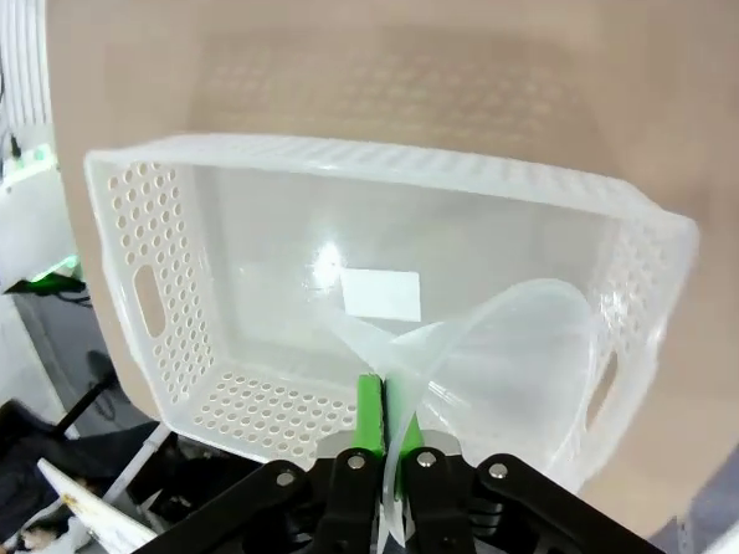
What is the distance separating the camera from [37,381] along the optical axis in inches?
81.50

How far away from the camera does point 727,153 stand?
0.17 meters

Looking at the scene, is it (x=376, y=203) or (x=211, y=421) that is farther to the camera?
(x=211, y=421)

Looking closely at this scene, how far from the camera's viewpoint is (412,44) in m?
0.20

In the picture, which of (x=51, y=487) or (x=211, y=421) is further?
(x=51, y=487)

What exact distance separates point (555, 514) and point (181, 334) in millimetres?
285

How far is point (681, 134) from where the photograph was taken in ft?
0.59

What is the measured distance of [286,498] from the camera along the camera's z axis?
0.307 feet

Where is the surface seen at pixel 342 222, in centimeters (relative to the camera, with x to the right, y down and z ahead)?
(-1.6, -3.2, 26.6)

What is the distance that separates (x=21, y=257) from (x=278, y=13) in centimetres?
44.0

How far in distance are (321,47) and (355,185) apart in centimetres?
7.9

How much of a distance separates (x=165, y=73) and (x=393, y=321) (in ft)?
0.71

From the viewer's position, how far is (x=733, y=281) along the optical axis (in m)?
0.20

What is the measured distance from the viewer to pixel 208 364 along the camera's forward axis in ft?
1.13

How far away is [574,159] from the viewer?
206 mm

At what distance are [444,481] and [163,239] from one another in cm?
24.2

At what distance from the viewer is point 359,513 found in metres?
0.09

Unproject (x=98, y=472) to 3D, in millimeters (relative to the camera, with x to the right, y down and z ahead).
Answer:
(-1141, 814, 1537)

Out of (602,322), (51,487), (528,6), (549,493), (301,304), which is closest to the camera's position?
(549,493)

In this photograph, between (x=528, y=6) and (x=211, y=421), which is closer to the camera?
(x=528, y=6)

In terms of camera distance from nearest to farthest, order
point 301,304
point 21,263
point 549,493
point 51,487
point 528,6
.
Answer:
point 549,493
point 528,6
point 301,304
point 21,263
point 51,487

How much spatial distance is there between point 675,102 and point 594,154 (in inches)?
2.04

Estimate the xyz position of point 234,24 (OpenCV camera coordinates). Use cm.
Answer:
(-7.6, -14.3, 22.0)
